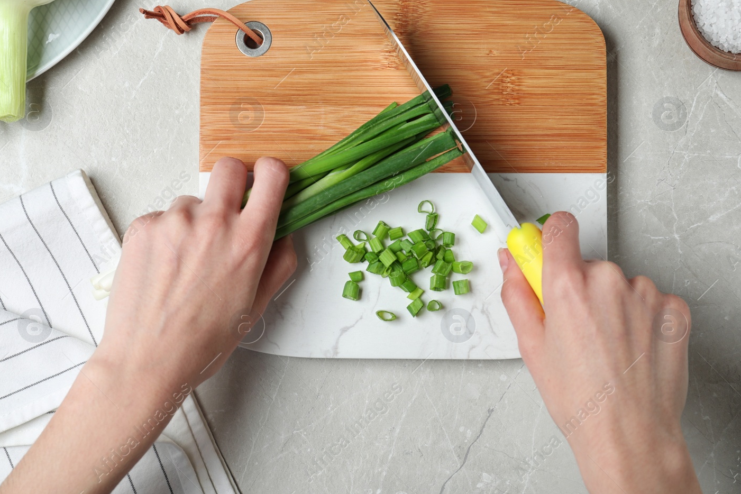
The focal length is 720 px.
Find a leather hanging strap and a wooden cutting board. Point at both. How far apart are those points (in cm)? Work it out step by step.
Leather hanging strap: pixel (194, 19), depth ≈ 48.2 cm
Wooden cutting board: pixel (362, 74), depth ≈ 46.9 cm
Difference in the image plane ≈ 12.0 cm
Depth difference = 48.2 - 46.9 = 1.3 cm
Total distance = √(difference in the image plane² + depth difference²) = √(12.0² + 1.3²) = 12.1 cm
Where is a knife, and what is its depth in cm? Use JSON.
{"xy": [505, 217], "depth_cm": 45.2}
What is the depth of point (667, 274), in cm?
48.4
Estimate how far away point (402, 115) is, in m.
0.440
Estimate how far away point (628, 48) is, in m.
0.488
